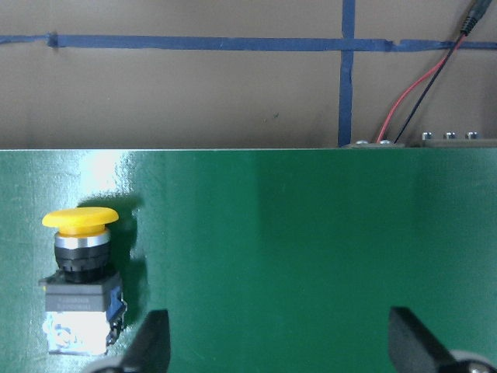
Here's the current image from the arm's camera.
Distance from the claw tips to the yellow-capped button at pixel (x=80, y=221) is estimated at 12.4 cm.
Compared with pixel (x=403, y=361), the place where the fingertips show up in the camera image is higher.
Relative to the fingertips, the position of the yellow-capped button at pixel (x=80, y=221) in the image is higher.
